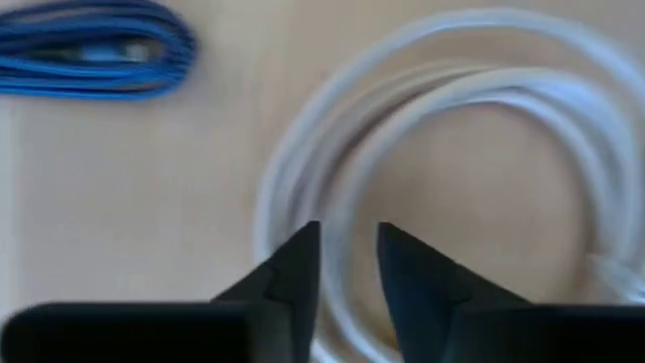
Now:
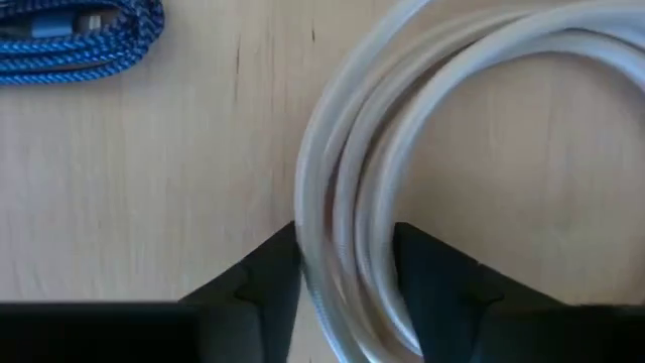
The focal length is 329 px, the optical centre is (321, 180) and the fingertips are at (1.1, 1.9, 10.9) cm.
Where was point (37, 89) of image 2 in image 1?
[83, 103]
